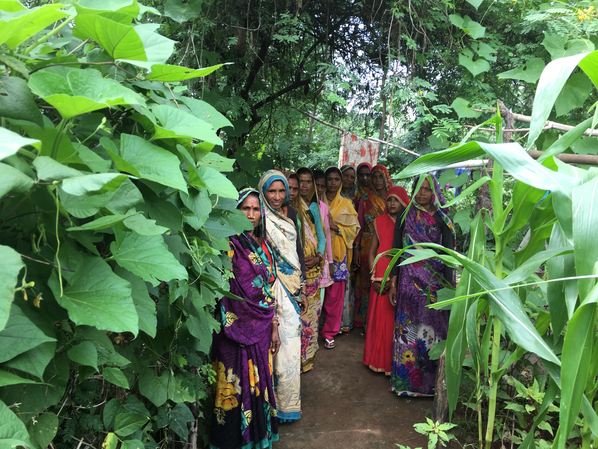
length estimate for the woman with blue headscarf near [284, 290]: 5.2 feet
the woman in red sari near [377, 295] maximum length: 4.5 feet
object width the woman in purple sari near [420, 291]: 1.4 feet
range the woman in yellow sari near [310, 264] to the woman with blue headscarf near [284, 290]: 2.2 feet
depth reading for the woman in red sari near [377, 295]: 12.2 feet
physical length of the woman in yellow sari near [310, 264]: 5.0 feet
